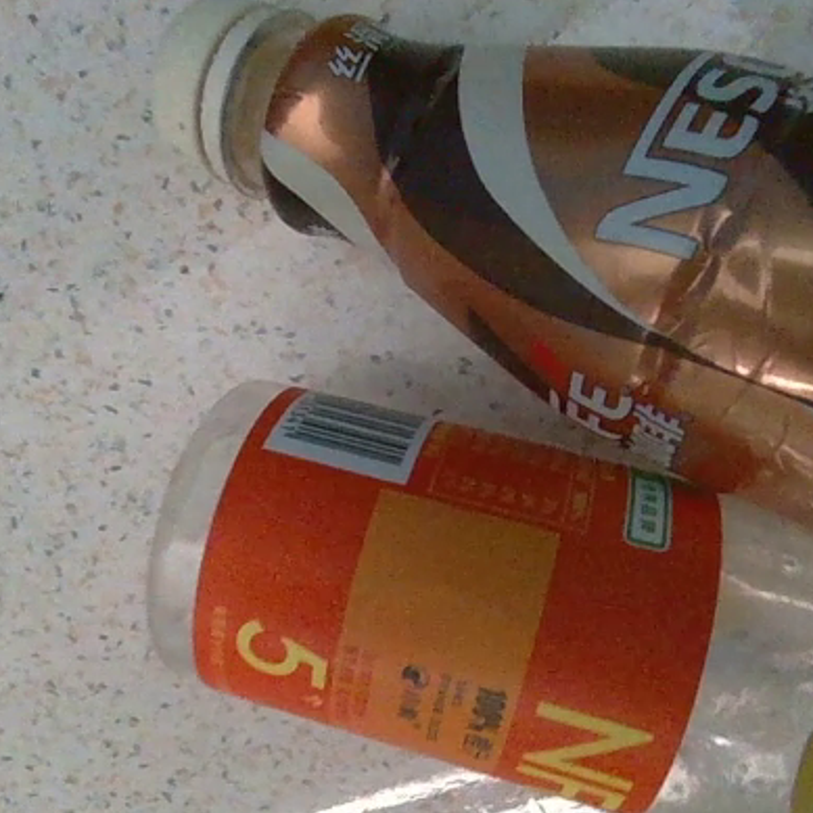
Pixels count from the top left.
Q: From the camera's view, which way would the bottle seen at (759, 270) have to be slid to move it away from the gripper, left or right?
A: right
B: left
A: A
Q: Looking through the wrist camera, on which side of the gripper would you not find the bottle seen at (759, 270): right or left?
A: left
B: right
A: A
